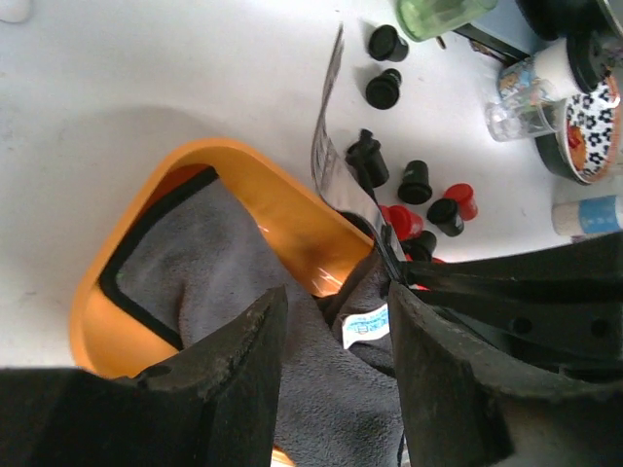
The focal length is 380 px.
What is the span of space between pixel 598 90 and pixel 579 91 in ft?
0.691

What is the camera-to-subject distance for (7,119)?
8.80 inches

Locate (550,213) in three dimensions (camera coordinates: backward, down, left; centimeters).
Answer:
(-65.1, -3.7, -41.1)

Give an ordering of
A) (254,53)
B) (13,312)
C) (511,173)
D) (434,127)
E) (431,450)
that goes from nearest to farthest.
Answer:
(431,450)
(13,312)
(254,53)
(434,127)
(511,173)

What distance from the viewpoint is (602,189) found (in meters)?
0.732

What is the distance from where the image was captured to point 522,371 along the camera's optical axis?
0.233ft

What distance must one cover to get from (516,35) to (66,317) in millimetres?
642

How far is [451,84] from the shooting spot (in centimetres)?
51.4

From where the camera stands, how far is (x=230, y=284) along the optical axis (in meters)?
0.261

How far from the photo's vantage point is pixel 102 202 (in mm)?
248

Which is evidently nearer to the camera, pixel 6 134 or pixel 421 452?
pixel 421 452

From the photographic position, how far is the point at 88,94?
0.251 m

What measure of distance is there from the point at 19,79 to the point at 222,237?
155 mm

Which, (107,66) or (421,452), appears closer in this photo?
(421,452)

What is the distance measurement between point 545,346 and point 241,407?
0.163m

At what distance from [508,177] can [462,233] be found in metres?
0.166

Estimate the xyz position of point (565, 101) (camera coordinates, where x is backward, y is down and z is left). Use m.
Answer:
(-0.586, -0.207, -0.393)

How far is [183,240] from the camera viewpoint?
0.237 metres

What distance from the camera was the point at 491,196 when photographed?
540 mm

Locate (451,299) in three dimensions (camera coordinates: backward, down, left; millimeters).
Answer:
(-204, 34, -75)

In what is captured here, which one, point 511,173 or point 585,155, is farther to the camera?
point 585,155

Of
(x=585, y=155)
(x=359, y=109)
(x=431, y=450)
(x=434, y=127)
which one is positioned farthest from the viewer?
(x=585, y=155)

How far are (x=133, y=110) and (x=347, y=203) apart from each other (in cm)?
19.6
